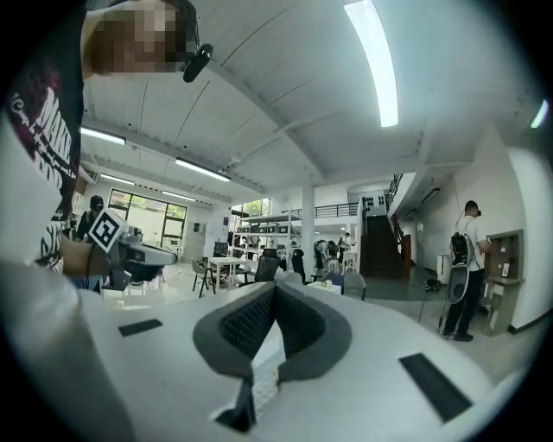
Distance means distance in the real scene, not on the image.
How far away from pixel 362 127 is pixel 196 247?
648.2 centimetres

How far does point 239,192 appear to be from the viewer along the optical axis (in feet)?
14.347

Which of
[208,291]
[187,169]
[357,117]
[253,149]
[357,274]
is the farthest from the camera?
[187,169]

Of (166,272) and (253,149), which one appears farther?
(166,272)

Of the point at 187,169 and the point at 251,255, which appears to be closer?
the point at 187,169

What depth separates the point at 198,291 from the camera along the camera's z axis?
2.393m

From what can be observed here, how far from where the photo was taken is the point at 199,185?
12.312 ft

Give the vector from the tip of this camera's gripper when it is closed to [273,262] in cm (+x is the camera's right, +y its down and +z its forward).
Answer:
(-5.7, 75.1, 224.3)

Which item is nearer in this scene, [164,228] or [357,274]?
[357,274]

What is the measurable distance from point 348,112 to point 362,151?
34.77 inches

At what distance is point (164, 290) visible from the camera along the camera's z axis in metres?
2.033

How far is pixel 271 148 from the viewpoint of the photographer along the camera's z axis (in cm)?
213.3

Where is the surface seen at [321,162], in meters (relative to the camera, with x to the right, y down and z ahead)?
(0.896, -1.138, 2.410)

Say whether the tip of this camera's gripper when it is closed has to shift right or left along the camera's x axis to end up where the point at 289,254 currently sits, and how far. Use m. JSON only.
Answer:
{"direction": "right", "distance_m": 0.236}

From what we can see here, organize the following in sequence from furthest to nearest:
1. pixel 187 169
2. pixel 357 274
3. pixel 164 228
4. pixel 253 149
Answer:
pixel 164 228 > pixel 187 169 > pixel 253 149 > pixel 357 274

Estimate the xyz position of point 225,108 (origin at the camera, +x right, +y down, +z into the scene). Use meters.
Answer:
(-0.666, -1.434, 1.312)

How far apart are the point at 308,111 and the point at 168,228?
20.210ft

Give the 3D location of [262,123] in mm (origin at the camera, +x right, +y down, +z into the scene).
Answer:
(-205, -1354, 1577)

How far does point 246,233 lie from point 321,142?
2.702 meters

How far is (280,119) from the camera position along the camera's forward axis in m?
1.473

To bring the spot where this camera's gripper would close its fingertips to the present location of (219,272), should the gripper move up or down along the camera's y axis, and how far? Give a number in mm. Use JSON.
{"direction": "down", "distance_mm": 1022}

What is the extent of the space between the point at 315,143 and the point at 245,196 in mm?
3117

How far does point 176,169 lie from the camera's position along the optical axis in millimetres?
2779

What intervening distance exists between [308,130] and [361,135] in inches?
32.53

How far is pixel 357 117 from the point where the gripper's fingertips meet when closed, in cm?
209.1

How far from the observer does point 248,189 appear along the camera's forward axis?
3.919 m

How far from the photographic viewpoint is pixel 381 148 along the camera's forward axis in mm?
1681
